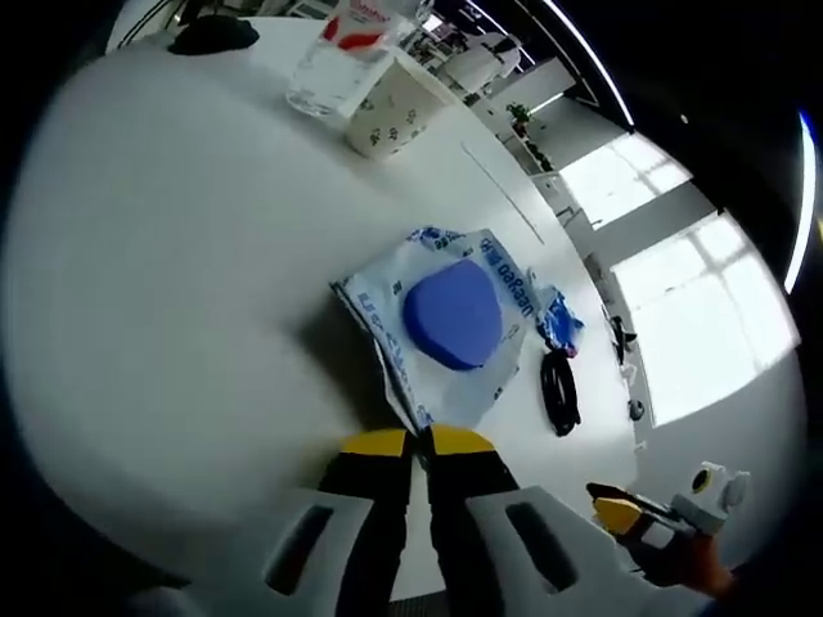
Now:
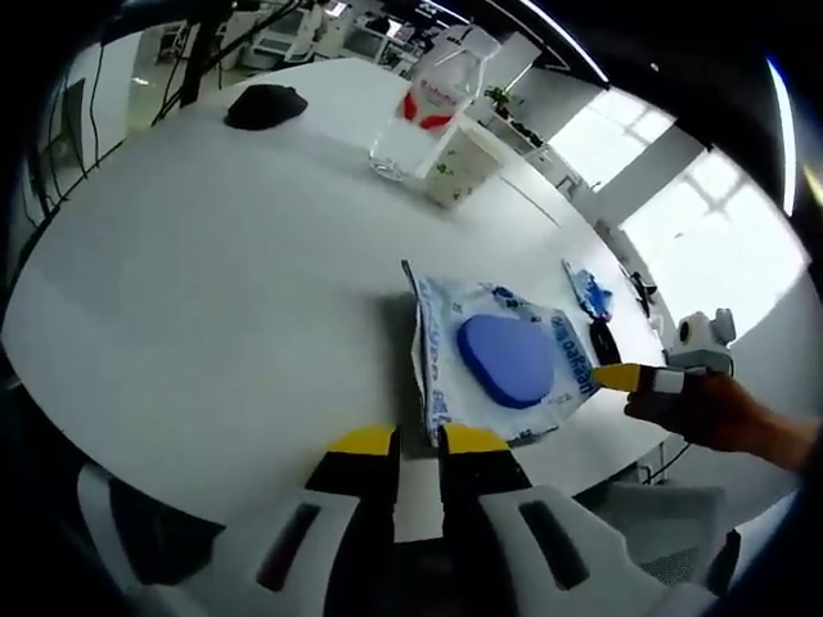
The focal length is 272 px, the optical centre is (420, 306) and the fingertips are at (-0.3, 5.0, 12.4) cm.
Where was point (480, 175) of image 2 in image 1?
[405, 110]
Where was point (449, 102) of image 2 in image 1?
[377, 18]
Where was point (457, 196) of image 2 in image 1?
[376, 138]
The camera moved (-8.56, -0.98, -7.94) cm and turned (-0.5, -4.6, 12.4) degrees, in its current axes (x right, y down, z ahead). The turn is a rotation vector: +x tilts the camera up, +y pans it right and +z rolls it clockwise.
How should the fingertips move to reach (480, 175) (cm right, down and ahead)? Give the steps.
In image 1: (405, 110)
Lens distortion: too large to triangulate
Estimated depth ≈ 24.0 cm
Right of the camera ≈ 5.8 cm
Down from the camera ≈ -12.9 cm
Offset = (right, down, depth) − fingertips = (5.8, -12.9, 24.0) − (-0.3, 5.0, 12.4) = (6.1, -17.9, 11.6) cm
Is that point where the fingertips would close? no
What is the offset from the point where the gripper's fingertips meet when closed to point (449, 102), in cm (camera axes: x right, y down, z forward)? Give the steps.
In image 1: (377, 18)
Lens distortion: too large to triangulate
Estimated depth ≈ 18.2 cm
Right of the camera ≈ 2.4 cm
Down from the camera ≈ -17.4 cm
Offset = (right, down, depth) − fingertips = (2.4, -17.4, 18.2) − (-0.3, 5.0, 12.4) = (2.7, -22.4, 5.8) cm
Is that point where the fingertips would close? no
